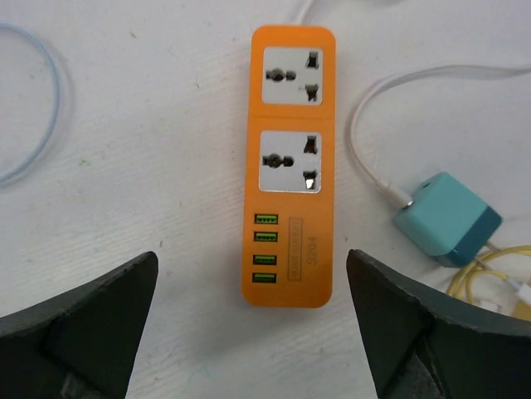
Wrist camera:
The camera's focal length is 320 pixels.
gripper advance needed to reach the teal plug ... 3.1 cm
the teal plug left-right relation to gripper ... right
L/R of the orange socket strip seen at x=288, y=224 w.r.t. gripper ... right
